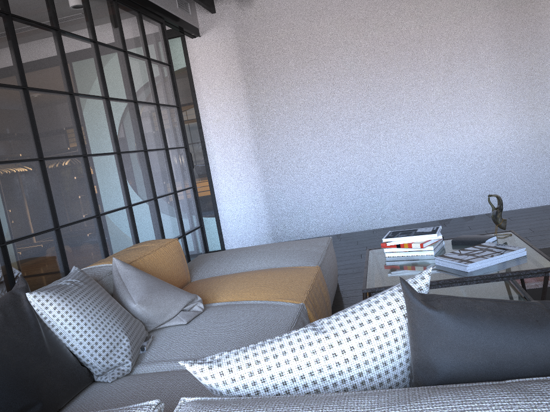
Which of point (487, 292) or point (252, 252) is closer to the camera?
point (487, 292)

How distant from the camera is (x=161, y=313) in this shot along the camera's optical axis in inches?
79.8

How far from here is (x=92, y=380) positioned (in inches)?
67.1

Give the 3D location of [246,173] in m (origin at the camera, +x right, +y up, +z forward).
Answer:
(-0.32, 0.36, 5.90)

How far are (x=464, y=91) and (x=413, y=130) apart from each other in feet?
2.06

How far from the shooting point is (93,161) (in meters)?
3.33

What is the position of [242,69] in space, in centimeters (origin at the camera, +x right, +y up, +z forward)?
(-35, 147, 575)

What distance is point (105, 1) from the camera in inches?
150

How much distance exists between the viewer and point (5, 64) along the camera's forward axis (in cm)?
267

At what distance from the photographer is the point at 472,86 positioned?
532 cm

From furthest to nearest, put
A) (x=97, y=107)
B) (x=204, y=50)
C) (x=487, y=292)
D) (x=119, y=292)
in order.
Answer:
(x=204, y=50) → (x=97, y=107) → (x=487, y=292) → (x=119, y=292)

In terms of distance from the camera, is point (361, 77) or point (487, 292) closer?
point (487, 292)

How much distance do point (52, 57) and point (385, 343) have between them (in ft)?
9.30

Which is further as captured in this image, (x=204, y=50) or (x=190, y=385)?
(x=204, y=50)

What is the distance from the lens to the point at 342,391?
2.94ft

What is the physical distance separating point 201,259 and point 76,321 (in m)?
1.95

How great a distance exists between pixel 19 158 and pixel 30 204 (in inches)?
9.3

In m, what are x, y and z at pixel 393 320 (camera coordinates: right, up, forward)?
(0.21, -0.20, 0.92)

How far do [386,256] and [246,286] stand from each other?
0.71 m

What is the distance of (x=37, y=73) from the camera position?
2913 millimetres

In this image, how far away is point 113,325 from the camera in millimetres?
1762

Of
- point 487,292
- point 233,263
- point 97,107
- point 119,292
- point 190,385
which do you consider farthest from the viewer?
point 97,107

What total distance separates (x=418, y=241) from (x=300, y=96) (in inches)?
135
